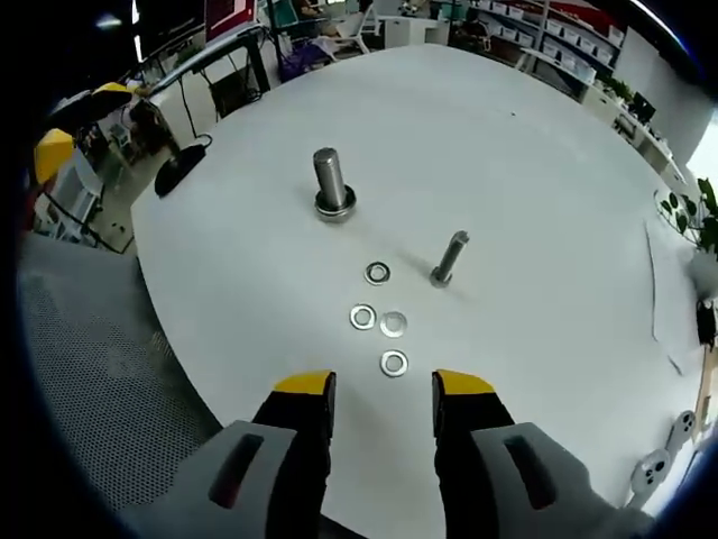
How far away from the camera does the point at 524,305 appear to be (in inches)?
6.60

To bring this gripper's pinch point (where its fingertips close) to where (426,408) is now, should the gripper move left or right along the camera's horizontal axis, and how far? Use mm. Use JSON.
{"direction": "right", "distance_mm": 24}

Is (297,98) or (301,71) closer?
(297,98)

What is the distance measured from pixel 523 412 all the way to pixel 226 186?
0.386m

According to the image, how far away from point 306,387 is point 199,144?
1.432ft

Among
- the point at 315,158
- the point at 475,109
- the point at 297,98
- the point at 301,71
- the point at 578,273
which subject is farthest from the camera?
the point at 301,71

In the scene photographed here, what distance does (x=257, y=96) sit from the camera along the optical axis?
365mm

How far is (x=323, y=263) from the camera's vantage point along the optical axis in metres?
0.190

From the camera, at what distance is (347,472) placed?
119mm

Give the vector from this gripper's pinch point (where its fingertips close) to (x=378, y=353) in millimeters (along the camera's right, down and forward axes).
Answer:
(-9, 3, 31)

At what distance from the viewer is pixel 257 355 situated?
0.158m

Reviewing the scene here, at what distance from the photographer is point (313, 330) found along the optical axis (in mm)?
166

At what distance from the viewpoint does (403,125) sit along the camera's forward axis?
280 millimetres

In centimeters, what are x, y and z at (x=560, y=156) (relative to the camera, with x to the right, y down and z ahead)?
(30.1, -18.2, 26.5)

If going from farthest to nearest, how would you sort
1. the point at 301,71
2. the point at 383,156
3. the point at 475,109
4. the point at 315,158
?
the point at 301,71, the point at 475,109, the point at 383,156, the point at 315,158

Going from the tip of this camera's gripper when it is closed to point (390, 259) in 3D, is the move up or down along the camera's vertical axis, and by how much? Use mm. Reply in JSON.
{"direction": "up", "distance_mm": 62}

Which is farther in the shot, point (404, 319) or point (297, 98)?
point (297, 98)

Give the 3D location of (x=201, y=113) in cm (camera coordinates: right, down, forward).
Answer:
(-125.0, -111.5, 108.1)

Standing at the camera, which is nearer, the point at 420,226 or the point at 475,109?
the point at 420,226

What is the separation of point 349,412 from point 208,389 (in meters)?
0.123

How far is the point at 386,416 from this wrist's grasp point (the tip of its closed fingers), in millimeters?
46

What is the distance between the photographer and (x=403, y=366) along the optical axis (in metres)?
0.153

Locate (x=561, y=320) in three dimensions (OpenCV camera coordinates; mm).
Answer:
(166, 46, 159)

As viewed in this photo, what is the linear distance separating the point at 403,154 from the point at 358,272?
155mm

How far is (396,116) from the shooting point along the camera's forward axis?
0.960ft

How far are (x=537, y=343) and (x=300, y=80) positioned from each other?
0.642 metres

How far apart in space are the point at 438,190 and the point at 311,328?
173 millimetres
